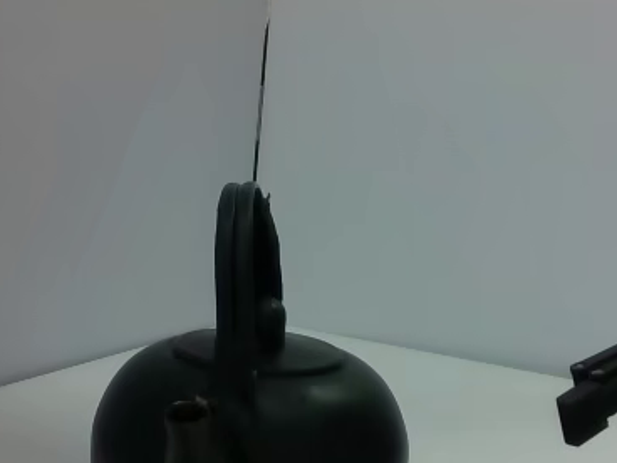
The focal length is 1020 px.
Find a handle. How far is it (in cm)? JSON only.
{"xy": [250, 316], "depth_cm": 38.3}
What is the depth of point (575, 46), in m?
0.734
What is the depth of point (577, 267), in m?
0.765
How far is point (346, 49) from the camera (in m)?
0.811
